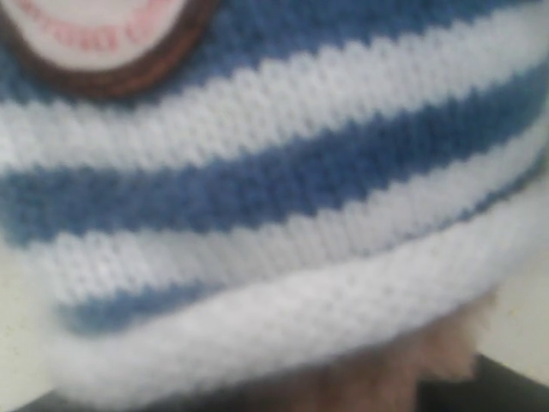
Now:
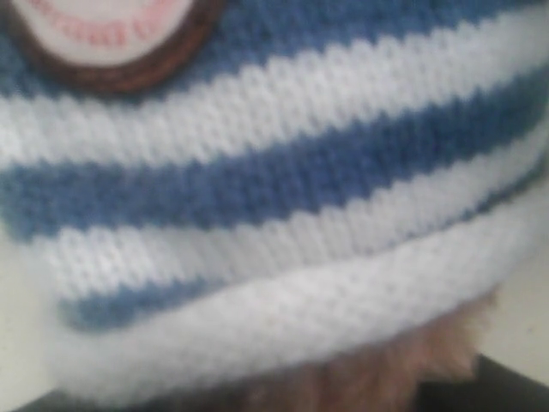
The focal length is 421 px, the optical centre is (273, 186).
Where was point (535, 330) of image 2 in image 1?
[517, 310]
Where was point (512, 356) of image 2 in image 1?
[505, 343]
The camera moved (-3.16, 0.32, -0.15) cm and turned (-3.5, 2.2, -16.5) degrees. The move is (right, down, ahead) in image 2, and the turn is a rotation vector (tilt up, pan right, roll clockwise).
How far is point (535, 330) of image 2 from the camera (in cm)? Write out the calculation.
In image 1: (517, 310)
Lens distortion: small
With the camera's turn undone = (517, 310) rotated by (3.5, -2.2, 16.5) degrees = (452, 340)
Shift in x = 452 − 535 = -83 px
Pixels from centre = 452 − 273 = 179 px
Depth = (focal length × move right − pixels from centre × move ahead) / shift = (421 × (-3.16) − 179 × (-0.15)) / (-83) = (-1330.36 − (-26.85)) / (-83) = -1303.51 / (-83) = 15.7 cm
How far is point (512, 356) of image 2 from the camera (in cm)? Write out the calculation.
In image 1: (505, 343)
Lens distortion: small
With the camera's turn undone = (505, 343) rotated by (3.5, -2.2, 16.5) degrees = (431, 366)
Shift in x = 431 − 512 = -81 px
Pixels from centre = 431 − 273 = 158 px
Depth = (focal length × move right − pixels from centre × move ahead) / shift = (421 × (-3.16) − 158 × (-0.15)) / (-81) = (-1330.36 − (-23.7)) / (-81) = -1306.66 / (-81) = 16.1 cm
